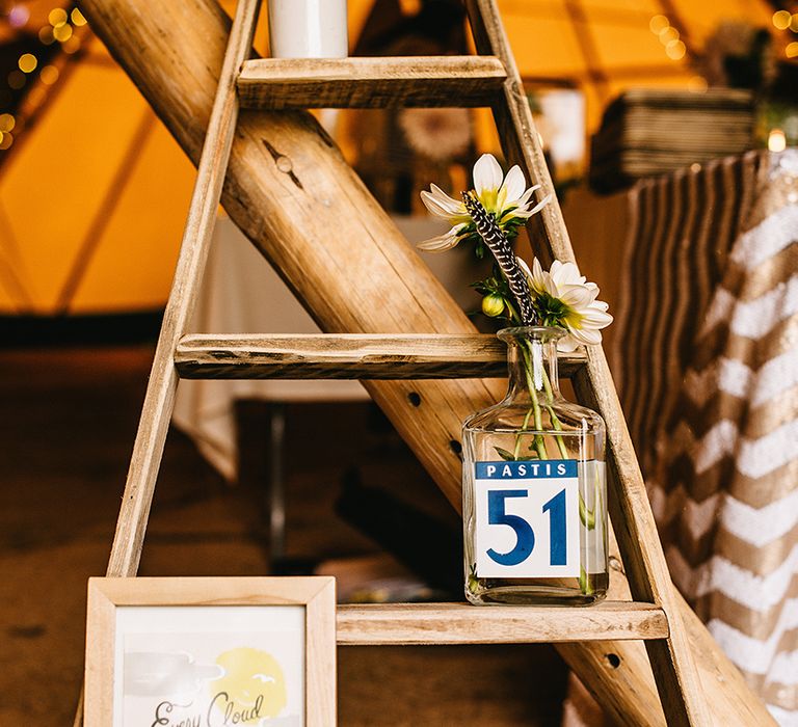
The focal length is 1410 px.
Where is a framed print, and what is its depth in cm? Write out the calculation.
Position in the image: (211, 653)
Edges: (86, 653), (334, 651)
Size in pixels = sqrt((334 - 86)**2 + (653 - 651)**2) = 248 px
Actual size ~ 18.1 cm
Distance = focal length * actual size / size in pixels = 1410 * 18.1 / 248 = 102.9 cm
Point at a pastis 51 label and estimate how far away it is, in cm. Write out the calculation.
Position in the image: (527, 518)
Edges: (526, 460), (528, 576)
Size in pixels = sqrt((528 - 526)**2 + (576 - 460)**2) = 116 px
Actual size ~ 9.2 cm
Distance = focal length * actual size / size in pixels = 1410 * 9.2 / 116 = 111.8 cm
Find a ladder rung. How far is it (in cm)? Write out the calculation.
Position in the image: (346, 358)
Edges: (175, 355), (583, 358)
Size in pixels = sqrt((583 - 175)**2 + (358 - 355)**2) = 408 px
Actual size ~ 33.9 cm
Distance = focal length * actual size / size in pixels = 1410 * 33.9 / 408 = 117.2 cm
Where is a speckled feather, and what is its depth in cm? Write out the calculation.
Position in the image: (502, 254)
Edges: (469, 192), (533, 322)
Size in pixels = sqrt((533 - 469)**2 + (322 - 192)**2) = 145 px
Actual size ~ 11.8 cm
Distance = focal length * actual size / size in pixels = 1410 * 11.8 / 145 = 114.7 cm
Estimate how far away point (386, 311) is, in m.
1.399
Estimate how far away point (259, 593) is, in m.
1.037
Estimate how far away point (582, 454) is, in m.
1.141
